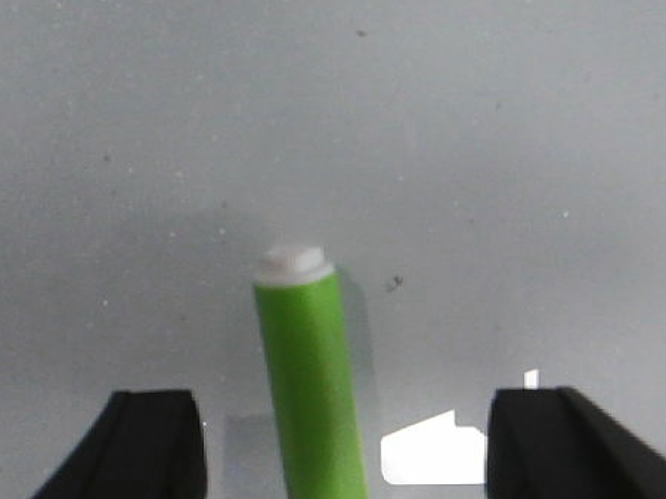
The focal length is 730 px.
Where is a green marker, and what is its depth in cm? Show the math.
Location: (294, 285)
Edge pixels: (281, 441), (356, 429)
Size in pixels = √((356 − 281)² + (441 − 429)²) = 76 px
True size ≈ 1.5 cm
Distance from the camera = focal length × true size ÷ size in pixels = 730 × 1.5 ÷ 76 = 14.4 cm
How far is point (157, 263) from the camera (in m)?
0.150
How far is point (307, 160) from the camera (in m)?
0.147
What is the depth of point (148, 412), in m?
0.103
